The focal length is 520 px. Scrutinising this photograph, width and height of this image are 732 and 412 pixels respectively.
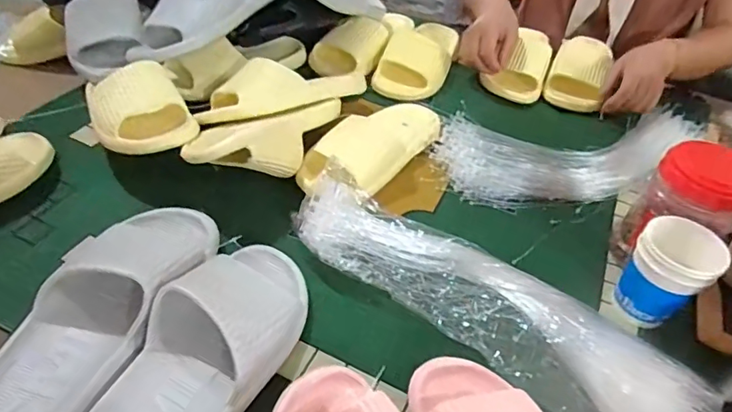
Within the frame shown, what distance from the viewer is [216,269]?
1.529ft

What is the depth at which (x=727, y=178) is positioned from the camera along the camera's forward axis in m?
0.529

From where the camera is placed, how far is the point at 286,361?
457 mm

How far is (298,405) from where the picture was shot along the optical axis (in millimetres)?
387

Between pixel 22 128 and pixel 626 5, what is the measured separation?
104.5 centimetres

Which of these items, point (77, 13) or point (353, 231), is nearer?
point (353, 231)

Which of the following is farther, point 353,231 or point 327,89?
point 327,89

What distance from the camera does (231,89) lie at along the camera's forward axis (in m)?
0.673

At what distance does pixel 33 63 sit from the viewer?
840 mm

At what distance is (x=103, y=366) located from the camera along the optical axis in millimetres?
410

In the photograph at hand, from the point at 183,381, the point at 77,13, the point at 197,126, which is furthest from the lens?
the point at 77,13

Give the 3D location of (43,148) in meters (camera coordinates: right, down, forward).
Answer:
(-0.381, -0.068, 0.596)

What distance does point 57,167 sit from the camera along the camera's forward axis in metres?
0.605

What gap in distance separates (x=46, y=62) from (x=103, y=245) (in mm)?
553

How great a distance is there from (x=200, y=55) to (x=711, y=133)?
79.0 cm

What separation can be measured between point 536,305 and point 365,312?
168 mm

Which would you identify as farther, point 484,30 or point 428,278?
point 484,30

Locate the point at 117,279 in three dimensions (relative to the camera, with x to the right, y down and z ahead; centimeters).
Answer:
(-22.6, 6.7, 45.6)

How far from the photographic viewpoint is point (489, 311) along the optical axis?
20.03 inches

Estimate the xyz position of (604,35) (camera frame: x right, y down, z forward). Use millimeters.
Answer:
(470, -337, 1051)

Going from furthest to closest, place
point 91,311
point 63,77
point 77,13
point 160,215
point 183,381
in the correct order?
1. point 63,77
2. point 77,13
3. point 160,215
4. point 91,311
5. point 183,381

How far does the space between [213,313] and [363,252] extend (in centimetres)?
17.1

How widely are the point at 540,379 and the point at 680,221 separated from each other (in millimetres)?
203
